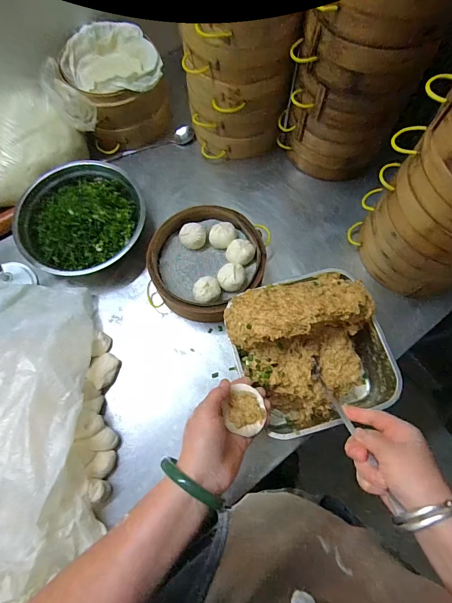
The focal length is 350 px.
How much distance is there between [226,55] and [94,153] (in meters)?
0.315

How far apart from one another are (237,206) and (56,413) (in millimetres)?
433

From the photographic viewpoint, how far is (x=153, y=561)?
11.63 inches

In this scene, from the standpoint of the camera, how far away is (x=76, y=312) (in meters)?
0.511

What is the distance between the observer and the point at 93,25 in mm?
594

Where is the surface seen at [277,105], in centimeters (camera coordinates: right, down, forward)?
(8.4, -31.8, 56.1)

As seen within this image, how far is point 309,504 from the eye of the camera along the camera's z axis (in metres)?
0.326

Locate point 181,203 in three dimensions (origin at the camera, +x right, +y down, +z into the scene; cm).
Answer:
(-8.0, -17.6, 62.3)

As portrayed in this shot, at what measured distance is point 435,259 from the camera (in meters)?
0.445

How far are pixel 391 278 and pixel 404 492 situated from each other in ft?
1.050

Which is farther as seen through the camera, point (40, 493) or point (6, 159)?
point (6, 159)

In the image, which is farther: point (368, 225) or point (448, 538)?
point (368, 225)

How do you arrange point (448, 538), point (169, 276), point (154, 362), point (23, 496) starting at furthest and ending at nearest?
point (154, 362) > point (169, 276) > point (23, 496) > point (448, 538)

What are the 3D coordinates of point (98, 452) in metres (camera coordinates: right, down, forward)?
(-0.175, 0.207, 0.476)

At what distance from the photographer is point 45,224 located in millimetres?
557

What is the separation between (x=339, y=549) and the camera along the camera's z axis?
282mm

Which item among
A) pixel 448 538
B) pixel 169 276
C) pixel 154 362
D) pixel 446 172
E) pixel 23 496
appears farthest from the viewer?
pixel 154 362

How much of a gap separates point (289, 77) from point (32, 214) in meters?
0.452

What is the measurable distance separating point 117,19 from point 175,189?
12.17 inches

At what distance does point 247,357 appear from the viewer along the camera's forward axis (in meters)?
0.470

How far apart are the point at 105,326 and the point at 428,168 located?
1.662 ft

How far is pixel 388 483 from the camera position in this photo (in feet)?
1.071
